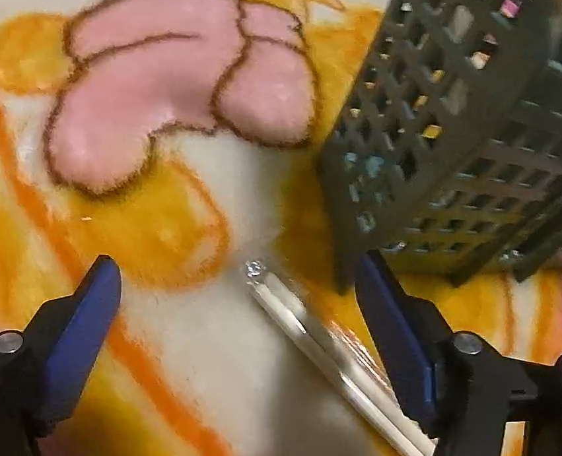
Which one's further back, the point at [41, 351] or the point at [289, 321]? The point at [289, 321]
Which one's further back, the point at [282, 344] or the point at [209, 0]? The point at [209, 0]
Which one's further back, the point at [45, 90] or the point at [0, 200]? The point at [45, 90]
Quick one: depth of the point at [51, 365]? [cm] Around 6.8 cm
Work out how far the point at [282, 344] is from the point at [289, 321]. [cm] Around 0.8 cm
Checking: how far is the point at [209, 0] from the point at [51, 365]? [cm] Around 23.1 cm
